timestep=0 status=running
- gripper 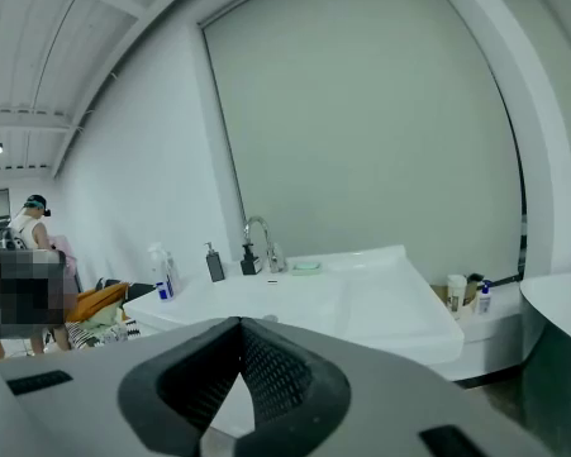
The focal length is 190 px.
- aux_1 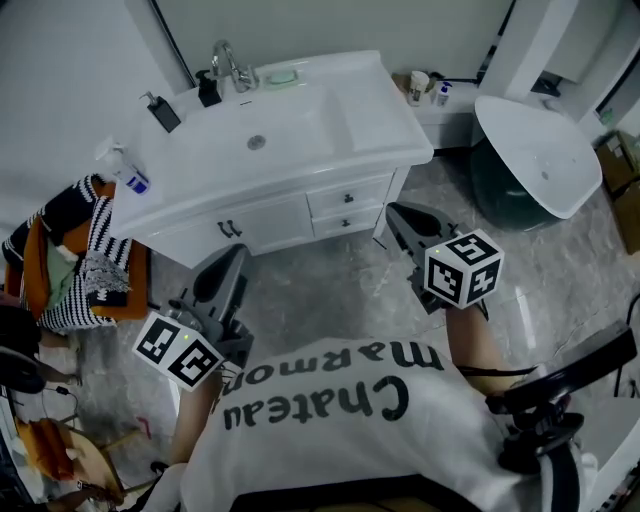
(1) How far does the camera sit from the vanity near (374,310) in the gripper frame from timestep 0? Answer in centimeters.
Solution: 42.9 cm
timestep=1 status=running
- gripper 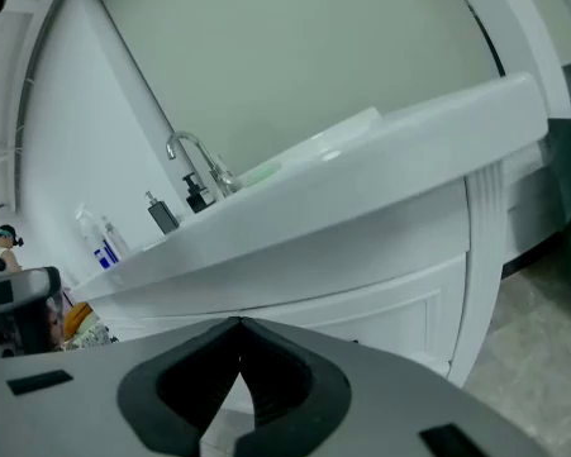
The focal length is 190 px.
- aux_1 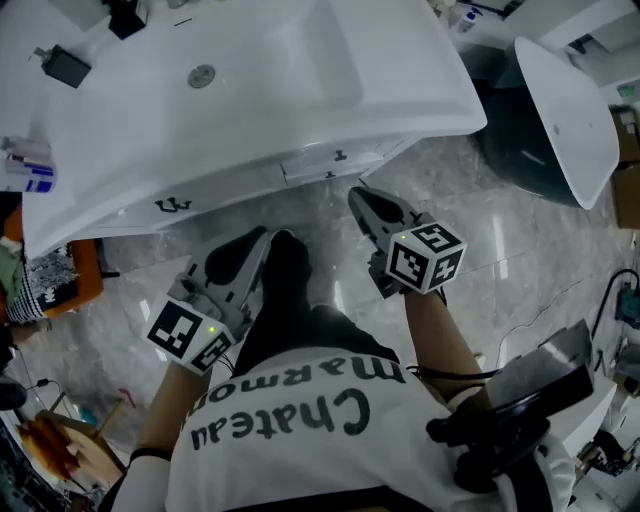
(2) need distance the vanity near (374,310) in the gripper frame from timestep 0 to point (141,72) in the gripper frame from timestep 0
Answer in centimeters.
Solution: 196.1 cm
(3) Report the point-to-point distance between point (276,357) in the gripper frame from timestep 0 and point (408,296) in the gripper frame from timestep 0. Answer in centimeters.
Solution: 48.5 cm
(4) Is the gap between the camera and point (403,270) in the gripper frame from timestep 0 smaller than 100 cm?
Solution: Yes
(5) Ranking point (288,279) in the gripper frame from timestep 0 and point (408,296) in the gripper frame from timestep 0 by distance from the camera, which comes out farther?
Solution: Point (288,279) in the gripper frame from timestep 0
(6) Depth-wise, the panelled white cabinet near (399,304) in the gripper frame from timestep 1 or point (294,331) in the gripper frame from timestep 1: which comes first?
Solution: Point (294,331) in the gripper frame from timestep 1
